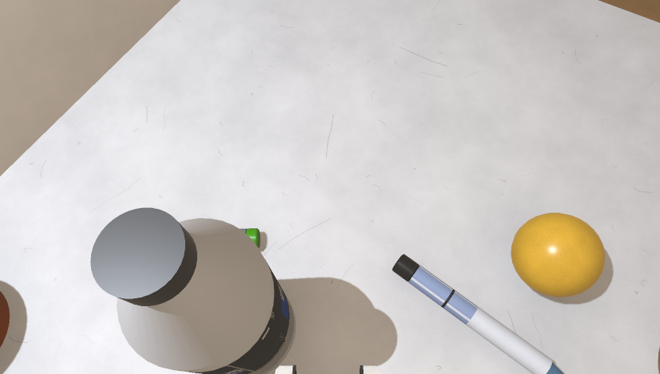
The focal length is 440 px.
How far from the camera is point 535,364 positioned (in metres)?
0.283

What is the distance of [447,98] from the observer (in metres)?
0.389

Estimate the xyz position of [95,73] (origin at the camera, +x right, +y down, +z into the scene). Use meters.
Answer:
(-0.359, -0.173, 0.669)

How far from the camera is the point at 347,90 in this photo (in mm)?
395

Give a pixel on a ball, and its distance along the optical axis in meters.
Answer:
[558,255], 0.273 meters

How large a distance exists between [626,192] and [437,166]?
15.0 centimetres

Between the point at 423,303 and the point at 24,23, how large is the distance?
576 mm

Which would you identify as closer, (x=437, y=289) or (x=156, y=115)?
(x=437, y=289)

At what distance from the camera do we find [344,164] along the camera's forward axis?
0.364m

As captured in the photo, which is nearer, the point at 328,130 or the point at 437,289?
the point at 437,289

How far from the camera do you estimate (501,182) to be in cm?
35.3

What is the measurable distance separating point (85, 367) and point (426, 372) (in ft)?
0.768

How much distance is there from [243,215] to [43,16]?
1.435ft

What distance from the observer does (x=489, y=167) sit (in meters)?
0.359

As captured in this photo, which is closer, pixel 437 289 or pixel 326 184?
pixel 437 289

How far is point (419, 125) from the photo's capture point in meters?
0.378

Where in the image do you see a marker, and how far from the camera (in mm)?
(475, 317), 295 mm

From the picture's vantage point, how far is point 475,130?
0.374 meters

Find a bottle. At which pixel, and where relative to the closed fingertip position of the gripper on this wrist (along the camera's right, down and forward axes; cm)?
(208, 297), offset (-4.4, -1.3, 3.4)

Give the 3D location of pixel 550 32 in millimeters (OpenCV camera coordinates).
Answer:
(211, -148, 419)
